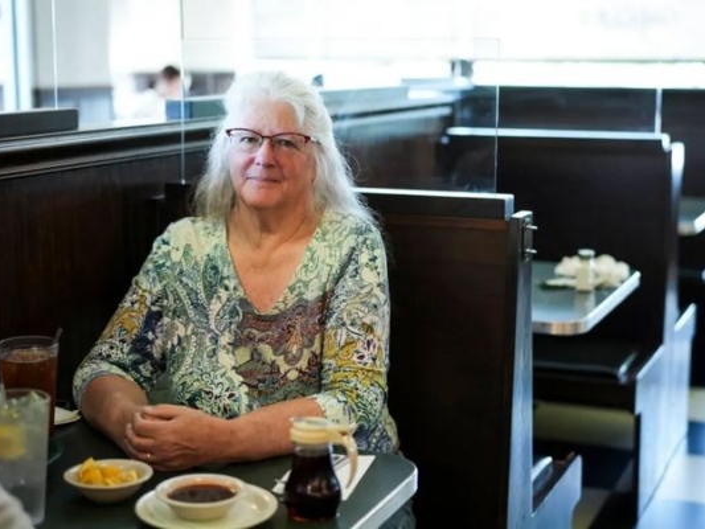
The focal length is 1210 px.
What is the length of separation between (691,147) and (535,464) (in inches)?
111

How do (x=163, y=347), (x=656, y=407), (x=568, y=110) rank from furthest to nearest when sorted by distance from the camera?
(x=568, y=110), (x=656, y=407), (x=163, y=347)

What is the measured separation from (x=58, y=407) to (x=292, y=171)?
0.64 meters

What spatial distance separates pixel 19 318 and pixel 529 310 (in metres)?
1.07

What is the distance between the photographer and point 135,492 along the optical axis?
177cm

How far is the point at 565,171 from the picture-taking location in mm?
4248

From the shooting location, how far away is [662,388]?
4007 mm

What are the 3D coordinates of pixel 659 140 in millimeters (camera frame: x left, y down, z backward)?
(-1018, -410, -4007)

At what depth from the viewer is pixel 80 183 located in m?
2.62

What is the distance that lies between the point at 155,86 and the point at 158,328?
2.96 meters

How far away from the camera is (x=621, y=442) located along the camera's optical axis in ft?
14.4

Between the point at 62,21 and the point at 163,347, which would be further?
the point at 62,21

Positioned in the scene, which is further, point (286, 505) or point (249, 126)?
point (249, 126)

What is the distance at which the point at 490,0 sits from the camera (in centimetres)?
631

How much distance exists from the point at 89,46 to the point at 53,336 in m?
2.32

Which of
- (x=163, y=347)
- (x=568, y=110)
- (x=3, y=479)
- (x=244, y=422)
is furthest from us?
(x=568, y=110)

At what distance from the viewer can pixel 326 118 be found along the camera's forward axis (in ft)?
8.04

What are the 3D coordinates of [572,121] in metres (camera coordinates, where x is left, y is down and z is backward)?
(-0.93, -0.61, -5.12)

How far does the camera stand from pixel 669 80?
6.03 m

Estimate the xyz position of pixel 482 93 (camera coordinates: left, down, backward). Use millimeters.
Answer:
(-359, -474, -3345)

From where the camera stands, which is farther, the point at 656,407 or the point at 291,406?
the point at 656,407

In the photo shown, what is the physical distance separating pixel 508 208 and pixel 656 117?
7.52ft

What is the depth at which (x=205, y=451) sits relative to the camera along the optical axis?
1938mm
